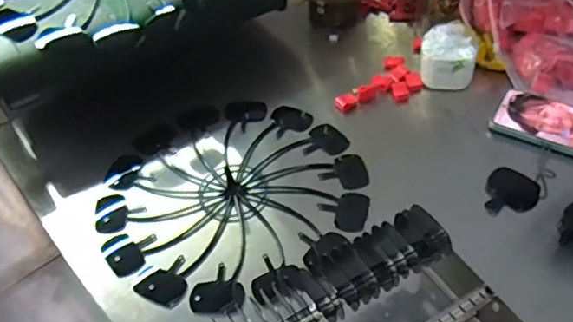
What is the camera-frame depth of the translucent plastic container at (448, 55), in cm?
79.3
